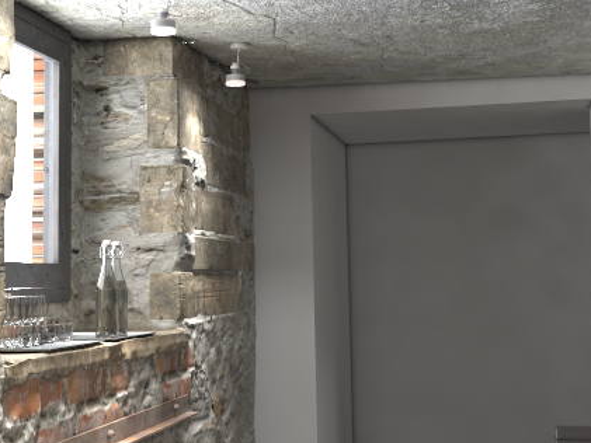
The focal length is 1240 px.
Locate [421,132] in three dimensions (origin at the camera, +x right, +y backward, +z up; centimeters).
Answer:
(68, -673, 48)

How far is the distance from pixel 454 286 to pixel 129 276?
293 cm

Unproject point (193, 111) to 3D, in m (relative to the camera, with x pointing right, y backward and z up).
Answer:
(-0.39, -4.73, 0.42)

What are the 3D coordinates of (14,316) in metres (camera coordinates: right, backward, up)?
(-0.71, -3.17, -0.24)

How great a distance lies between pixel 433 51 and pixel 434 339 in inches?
97.2

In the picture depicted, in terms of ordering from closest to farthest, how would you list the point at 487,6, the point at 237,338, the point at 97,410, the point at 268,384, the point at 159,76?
1. the point at 97,410
2. the point at 487,6
3. the point at 159,76
4. the point at 237,338
5. the point at 268,384

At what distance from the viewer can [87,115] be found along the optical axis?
4.58m

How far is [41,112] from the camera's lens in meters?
4.22

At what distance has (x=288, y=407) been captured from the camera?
580 cm

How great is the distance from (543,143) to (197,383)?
10.1ft

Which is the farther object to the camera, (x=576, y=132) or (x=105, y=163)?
(x=576, y=132)

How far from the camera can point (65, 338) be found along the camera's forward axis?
3.53 m

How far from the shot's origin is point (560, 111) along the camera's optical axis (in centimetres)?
605

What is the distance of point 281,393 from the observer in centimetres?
581

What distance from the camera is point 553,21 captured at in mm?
4481

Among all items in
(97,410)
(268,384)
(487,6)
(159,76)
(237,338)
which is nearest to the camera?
(97,410)

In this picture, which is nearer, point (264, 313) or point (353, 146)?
point (264, 313)

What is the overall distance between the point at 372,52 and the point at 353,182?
2.22 m

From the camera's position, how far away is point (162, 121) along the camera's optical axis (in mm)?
4525

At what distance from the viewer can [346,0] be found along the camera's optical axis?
4.05 meters

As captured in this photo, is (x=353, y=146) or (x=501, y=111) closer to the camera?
(x=501, y=111)

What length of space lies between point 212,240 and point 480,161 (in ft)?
8.34

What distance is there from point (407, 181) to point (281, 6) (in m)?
3.13
